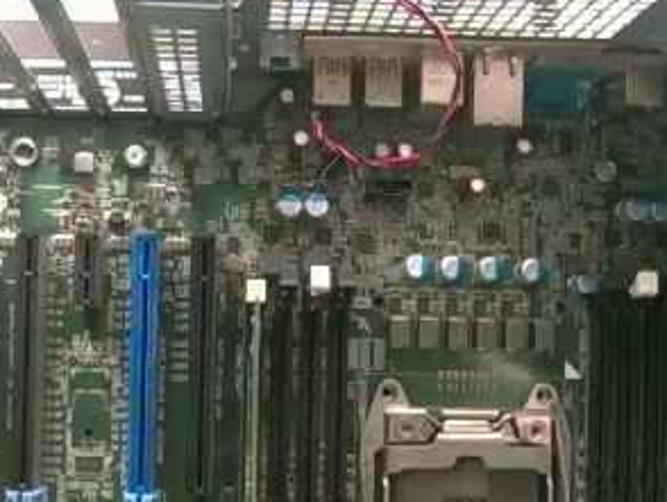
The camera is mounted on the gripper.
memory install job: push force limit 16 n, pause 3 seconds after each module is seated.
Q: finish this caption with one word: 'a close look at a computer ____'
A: motherboard
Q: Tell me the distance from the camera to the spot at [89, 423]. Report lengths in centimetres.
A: ~31.0 centimeters
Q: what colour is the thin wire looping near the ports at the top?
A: the wire looks red or pinkish, with some darker parts.
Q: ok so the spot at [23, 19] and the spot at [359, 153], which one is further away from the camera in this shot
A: the spot at [359, 153]
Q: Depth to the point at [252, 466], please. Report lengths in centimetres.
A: ~31.2 centimeters
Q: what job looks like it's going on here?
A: it looks like someone is assembling or servicing the inside of a computer.
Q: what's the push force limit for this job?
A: the push force limit is 16 n.
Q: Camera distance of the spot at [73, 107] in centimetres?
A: ~31.5 centimeters
